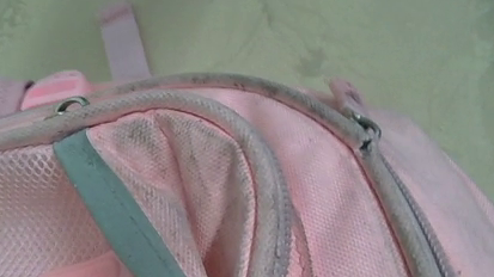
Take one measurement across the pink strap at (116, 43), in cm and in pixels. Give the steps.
Actual size ≈ 2.6 cm
Endpoints: (104, 47), (140, 38)
Size in pixels = √((140 − 104)² + (47 − 38)²) = 37 px
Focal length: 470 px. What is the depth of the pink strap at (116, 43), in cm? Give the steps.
Depth = focal length × actual size ÷ size in pixels = 470 × 2.6 ÷ 37 = 33.0 cm
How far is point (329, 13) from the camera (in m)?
0.315
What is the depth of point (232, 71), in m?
0.301
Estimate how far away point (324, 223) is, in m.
0.117
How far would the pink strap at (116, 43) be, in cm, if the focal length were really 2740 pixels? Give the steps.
Depth = focal length × actual size ÷ size in pixels = 2740 × 2.6 ÷ 37 = 192.5 cm
